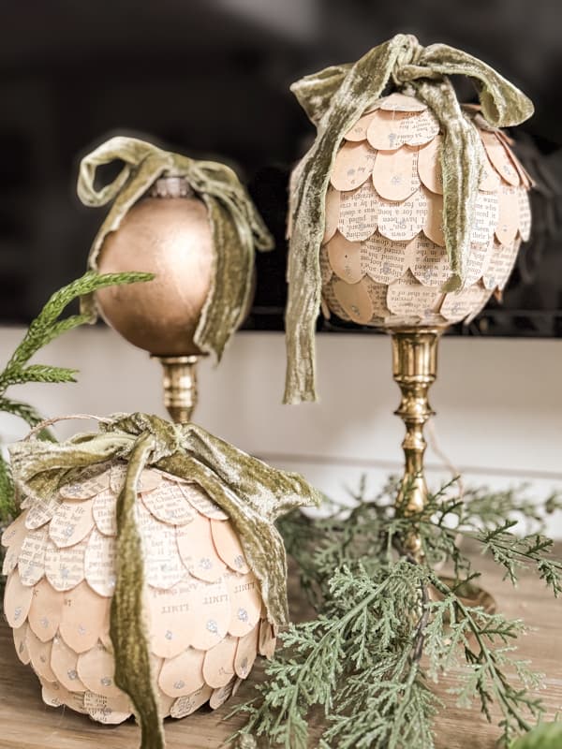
dist the brass candlestick at <415, 445> to the ribbon tail at <315, 199> = 129 mm.
front-most of the spot at pixel <550, 155>, the ribbon tail at <315, 199> = The ribbon tail at <315, 199>.
the brass candlestick at <415, 445> z-depth = 540 mm.
the spot at pixel <551, 329> depth from viewpoint = 596 mm.
